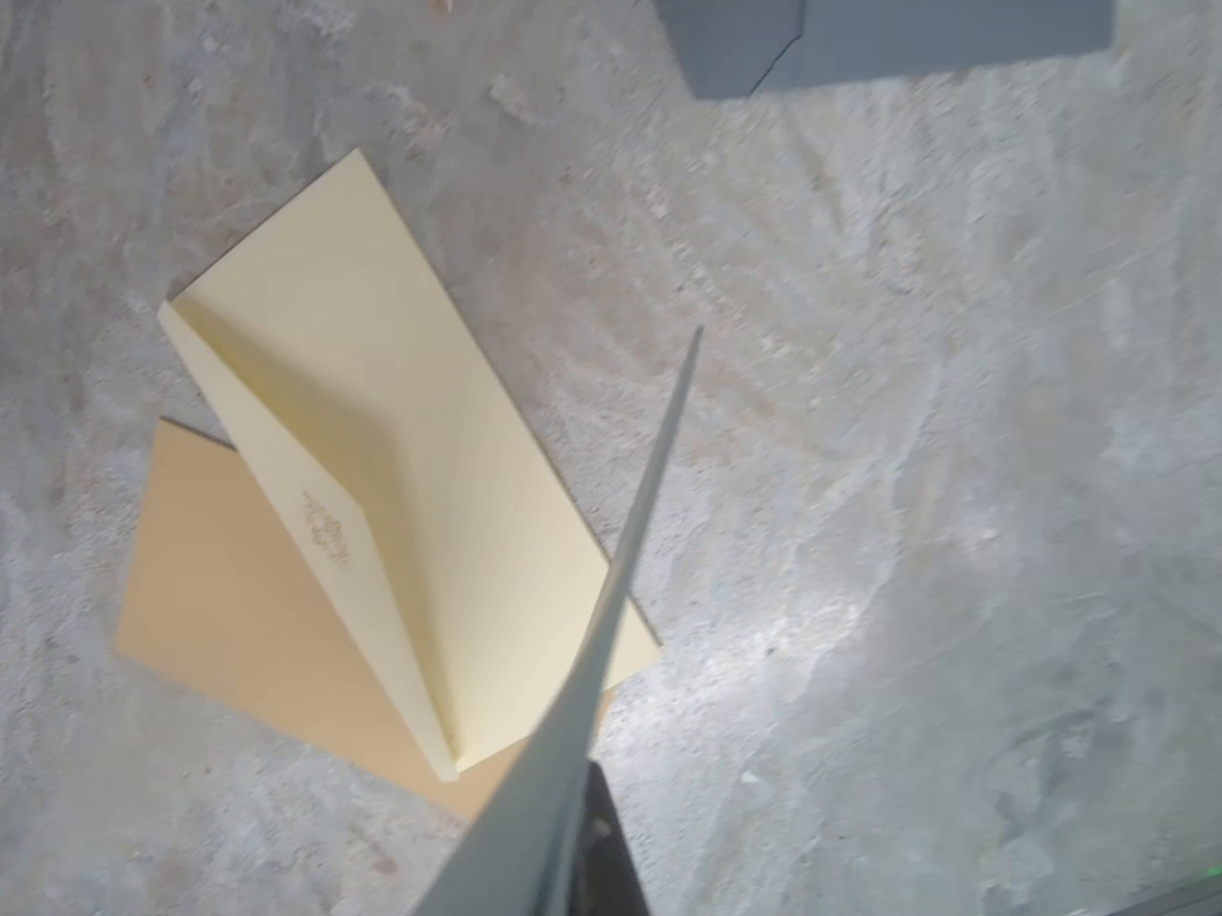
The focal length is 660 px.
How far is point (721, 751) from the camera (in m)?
0.272
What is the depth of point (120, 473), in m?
0.300
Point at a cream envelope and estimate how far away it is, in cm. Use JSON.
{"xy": [390, 450], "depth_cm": 27.4}
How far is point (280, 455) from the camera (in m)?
0.283
